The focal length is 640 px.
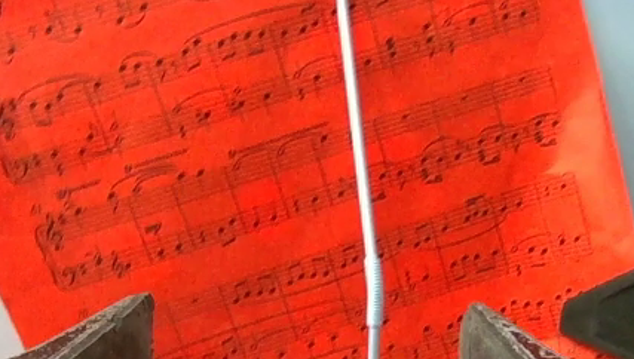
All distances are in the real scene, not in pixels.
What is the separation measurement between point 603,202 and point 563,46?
0.054 metres

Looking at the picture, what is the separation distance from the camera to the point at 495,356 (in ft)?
0.375

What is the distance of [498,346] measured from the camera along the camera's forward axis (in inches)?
4.46

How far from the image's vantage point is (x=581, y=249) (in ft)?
0.714

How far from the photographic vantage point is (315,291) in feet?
0.704

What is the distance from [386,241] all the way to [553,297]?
6.2cm

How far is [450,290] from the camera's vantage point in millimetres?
217

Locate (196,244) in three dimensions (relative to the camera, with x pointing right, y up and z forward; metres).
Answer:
(-0.039, -0.021, 0.210)

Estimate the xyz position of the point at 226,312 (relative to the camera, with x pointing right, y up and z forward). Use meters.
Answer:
(-0.030, -0.045, 0.213)

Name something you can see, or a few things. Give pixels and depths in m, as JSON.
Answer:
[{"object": "sheet", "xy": [268, 175], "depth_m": 0.208}]

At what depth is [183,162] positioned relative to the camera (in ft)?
0.674

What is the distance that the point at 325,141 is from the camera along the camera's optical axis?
0.683 feet

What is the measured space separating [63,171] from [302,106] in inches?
3.06

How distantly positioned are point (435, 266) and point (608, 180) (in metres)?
0.066

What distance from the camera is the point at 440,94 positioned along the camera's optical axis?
8.20 inches
